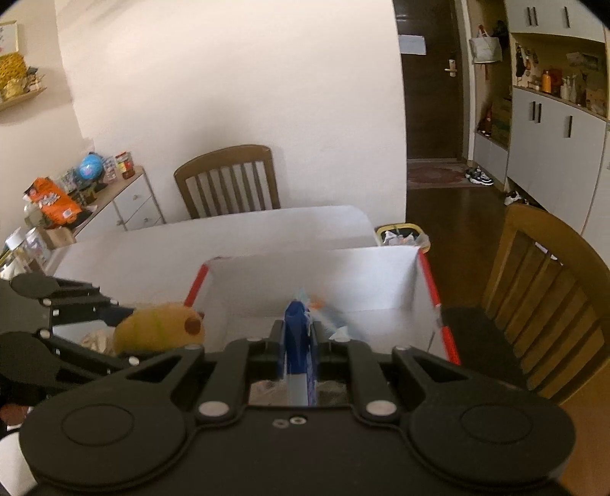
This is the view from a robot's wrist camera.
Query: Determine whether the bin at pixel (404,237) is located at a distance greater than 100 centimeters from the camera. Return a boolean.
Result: true
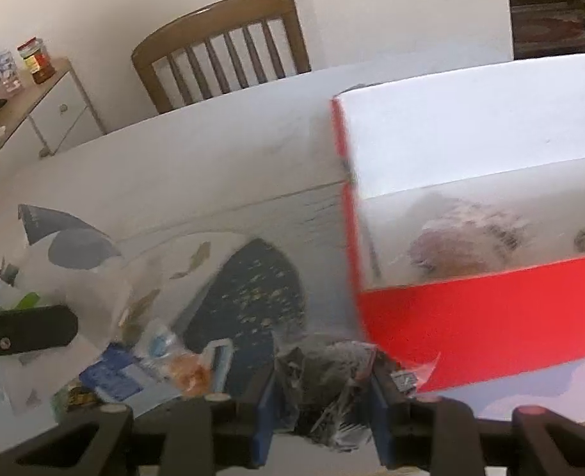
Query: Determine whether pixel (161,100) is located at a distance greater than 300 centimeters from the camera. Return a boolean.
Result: false
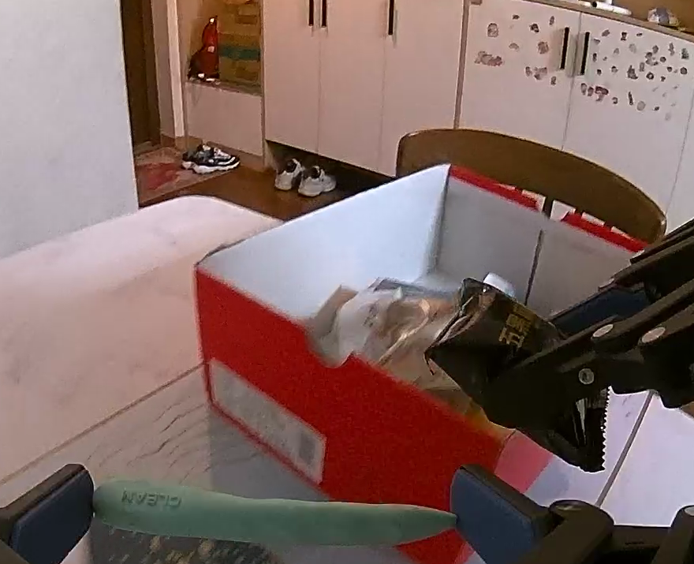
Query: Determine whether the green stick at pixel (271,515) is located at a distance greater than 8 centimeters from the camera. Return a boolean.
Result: true
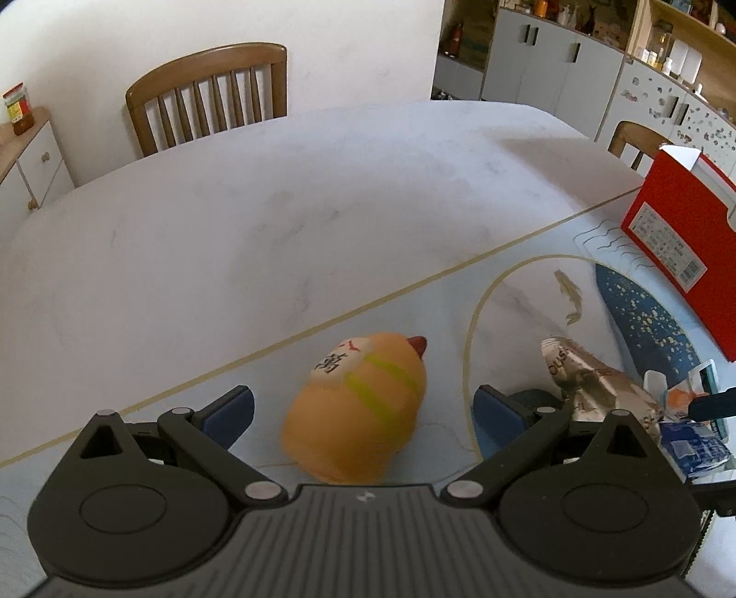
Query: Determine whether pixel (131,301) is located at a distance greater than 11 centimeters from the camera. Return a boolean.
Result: true
